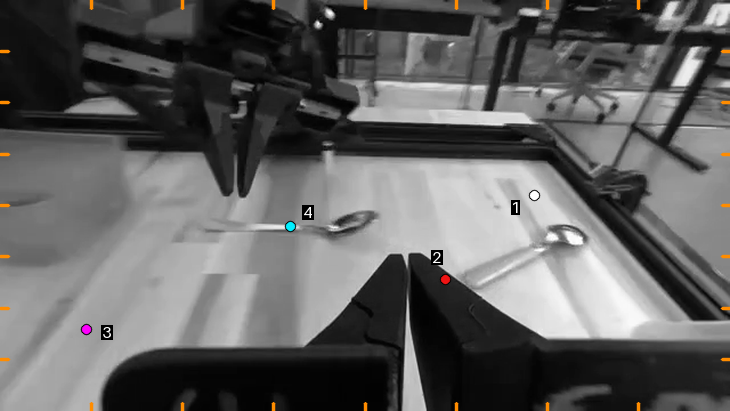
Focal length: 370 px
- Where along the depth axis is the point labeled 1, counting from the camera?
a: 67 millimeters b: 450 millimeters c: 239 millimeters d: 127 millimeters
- b
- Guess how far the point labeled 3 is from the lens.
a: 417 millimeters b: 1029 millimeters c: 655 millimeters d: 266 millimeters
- d
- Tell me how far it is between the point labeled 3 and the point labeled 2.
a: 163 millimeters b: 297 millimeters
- b
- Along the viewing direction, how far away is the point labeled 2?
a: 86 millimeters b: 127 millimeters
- a
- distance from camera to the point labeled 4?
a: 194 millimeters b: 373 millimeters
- b
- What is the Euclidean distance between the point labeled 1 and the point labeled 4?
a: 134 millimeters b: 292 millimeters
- b
